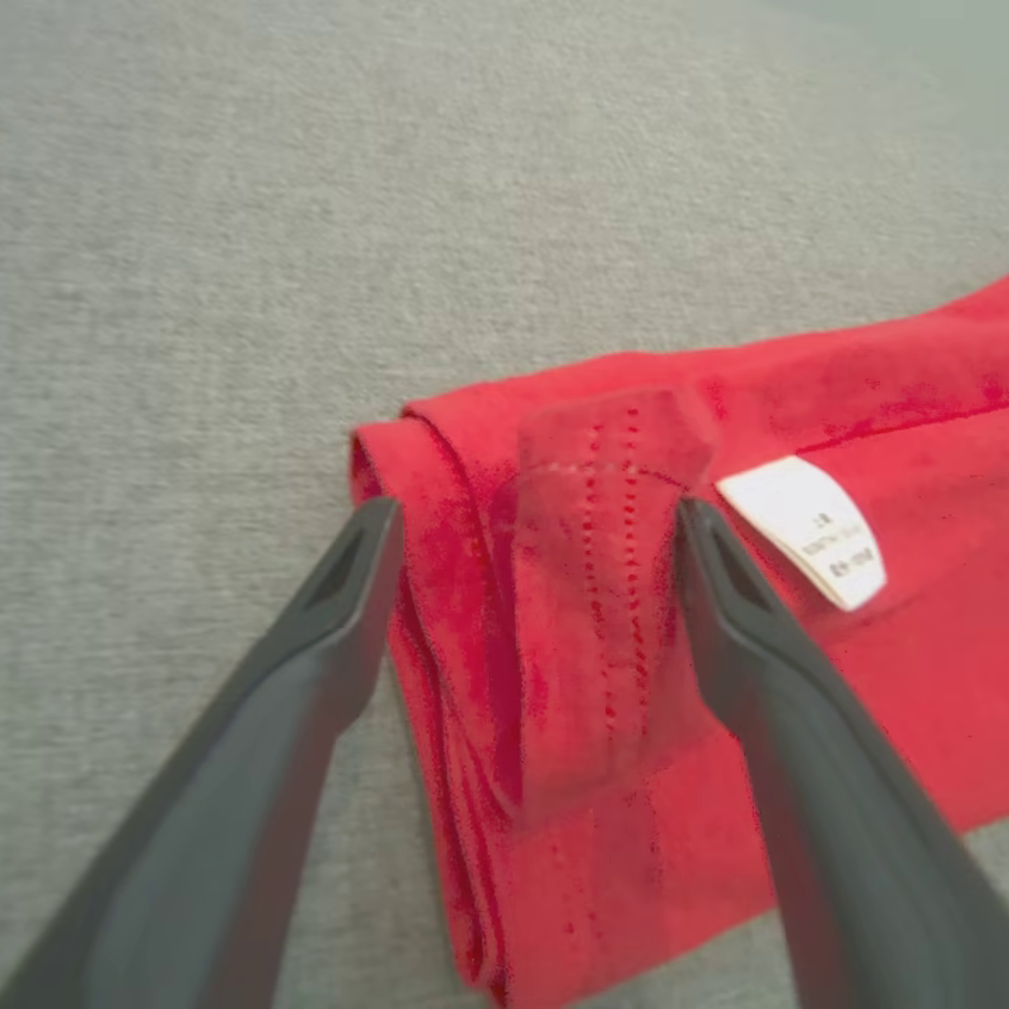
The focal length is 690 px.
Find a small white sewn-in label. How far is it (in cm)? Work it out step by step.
Pixel: (802, 534)
Edge pixels: (757, 468), (881, 588)
Size in the image = √((881 - 757)² + (588 - 468)²) = 173 px
Real size ≈ 3.1 cm
Depth = focal length × real size / size in the image = 690 × 3.1 / 173 = 12.4 cm
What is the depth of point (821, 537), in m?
0.127
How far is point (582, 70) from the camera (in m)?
0.243
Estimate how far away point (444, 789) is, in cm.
11.3
